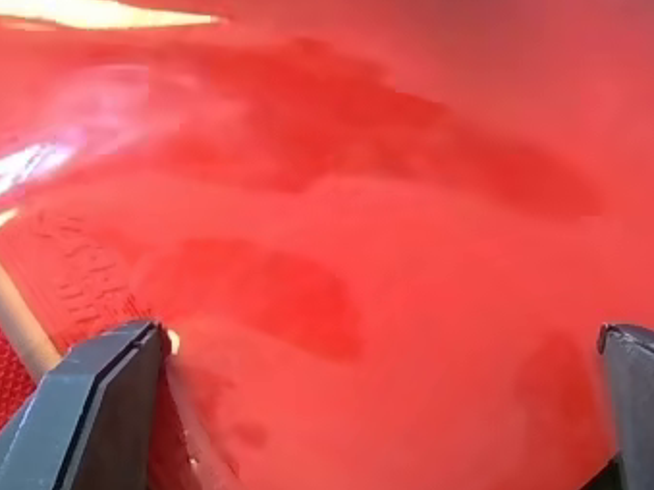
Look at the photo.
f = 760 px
In this image, the depth of the spot at pixel [137, 108] is roughly five inches.
The spot at pixel [22, 475] and the spot at pixel [95, 195] are two inches apart.
Between the spot at pixel [166, 487] and the ping-pong paddle at [354, 193], the distance is two inches.
The scene depth at the ping-pong paddle at [354, 193] is five inches.
The real-world distance between the spot at pixel [137, 108] and the spot at pixel [255, 184] is approximately one inch.
Of the two, the spot at pixel [166, 487] and the spot at pixel [22, 475], the farther is the spot at pixel [166, 487].
In camera coordinates, the spot at pixel [506, 386] has a depth of five inches.
The spot at pixel [255, 184] sits five inches from the camera.
